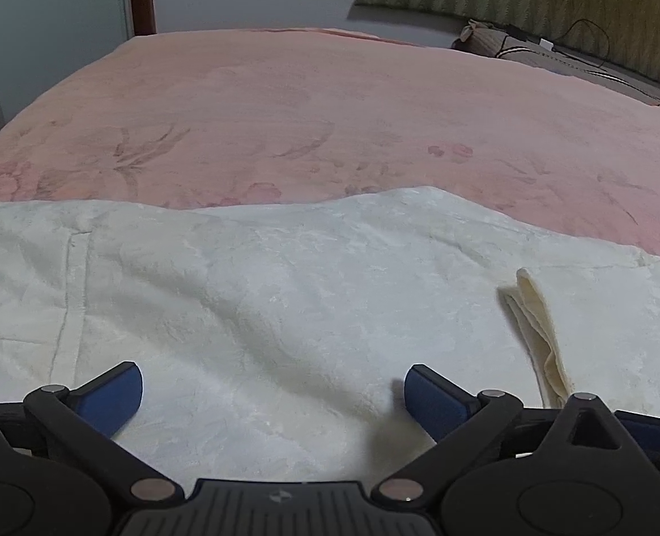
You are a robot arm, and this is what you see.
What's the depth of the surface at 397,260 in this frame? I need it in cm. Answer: 22.4 cm
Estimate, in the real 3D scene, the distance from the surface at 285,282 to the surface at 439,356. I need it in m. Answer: 0.081 m
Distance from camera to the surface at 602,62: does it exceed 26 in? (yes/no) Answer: yes
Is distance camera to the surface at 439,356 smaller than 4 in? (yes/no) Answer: no
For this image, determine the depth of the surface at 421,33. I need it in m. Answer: 1.300 m
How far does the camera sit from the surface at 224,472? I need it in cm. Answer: 14.3 cm
